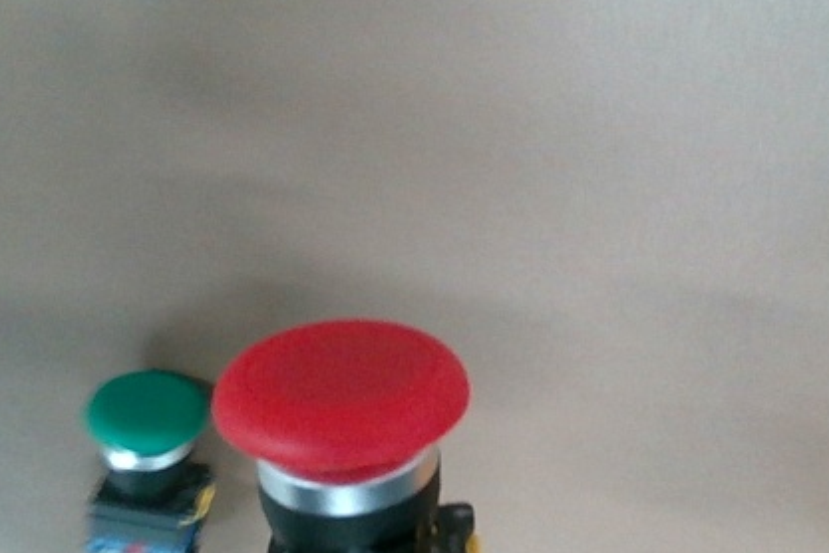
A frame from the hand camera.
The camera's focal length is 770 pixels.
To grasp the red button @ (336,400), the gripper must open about 3.9 cm.
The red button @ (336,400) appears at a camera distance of 11.5 cm.
